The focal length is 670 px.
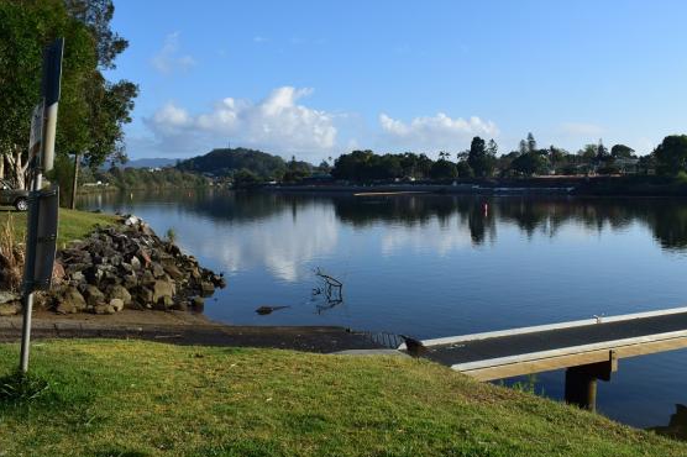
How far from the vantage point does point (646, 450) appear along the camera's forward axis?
683 cm

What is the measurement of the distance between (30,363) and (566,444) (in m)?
6.01

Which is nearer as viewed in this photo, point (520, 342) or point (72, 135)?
point (520, 342)

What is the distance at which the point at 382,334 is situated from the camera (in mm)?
17293

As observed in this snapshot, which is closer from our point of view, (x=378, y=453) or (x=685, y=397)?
(x=378, y=453)

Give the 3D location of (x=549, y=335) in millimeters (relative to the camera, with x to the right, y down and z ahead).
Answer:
(4666, 2425, 15071)

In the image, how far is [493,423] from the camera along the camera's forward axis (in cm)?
692

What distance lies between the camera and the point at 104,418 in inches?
247

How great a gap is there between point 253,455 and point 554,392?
11.2 metres

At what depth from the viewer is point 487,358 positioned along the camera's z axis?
42.3ft

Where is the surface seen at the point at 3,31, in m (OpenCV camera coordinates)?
(-12.08, -6.99, 23.74)

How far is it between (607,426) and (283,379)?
12.7 feet

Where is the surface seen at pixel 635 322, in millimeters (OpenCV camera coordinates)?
(7237, 2342, 16437)

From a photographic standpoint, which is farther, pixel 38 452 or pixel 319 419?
pixel 319 419

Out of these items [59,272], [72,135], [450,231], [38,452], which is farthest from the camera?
[450,231]

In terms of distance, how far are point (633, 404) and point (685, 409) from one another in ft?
3.83

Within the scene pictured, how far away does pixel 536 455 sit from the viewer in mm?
5859

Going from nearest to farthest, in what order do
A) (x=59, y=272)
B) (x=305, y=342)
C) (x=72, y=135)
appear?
(x=305, y=342), (x=59, y=272), (x=72, y=135)

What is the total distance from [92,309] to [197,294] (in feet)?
23.6

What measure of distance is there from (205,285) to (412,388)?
64.8 feet

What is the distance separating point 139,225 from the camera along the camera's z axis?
122 feet

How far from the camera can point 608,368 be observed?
14.1 meters

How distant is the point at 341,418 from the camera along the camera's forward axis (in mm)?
6644
